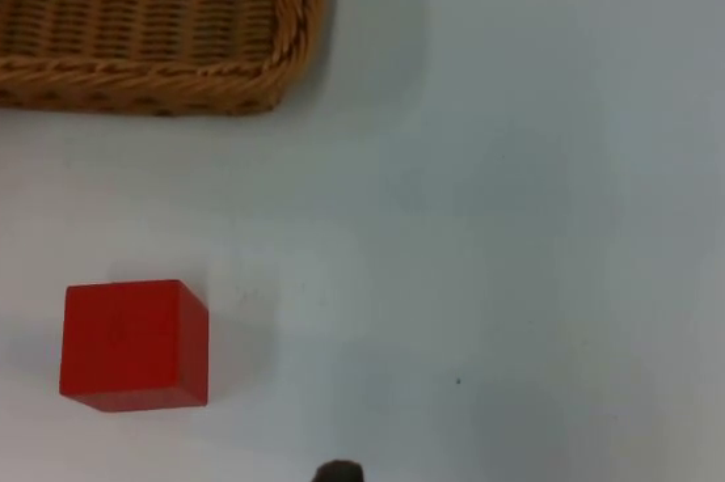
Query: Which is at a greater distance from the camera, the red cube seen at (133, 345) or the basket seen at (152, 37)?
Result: The basket is deeper.
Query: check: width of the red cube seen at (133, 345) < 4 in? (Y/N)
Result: Y
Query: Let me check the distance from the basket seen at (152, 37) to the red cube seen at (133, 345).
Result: Roughly 0.191 m.
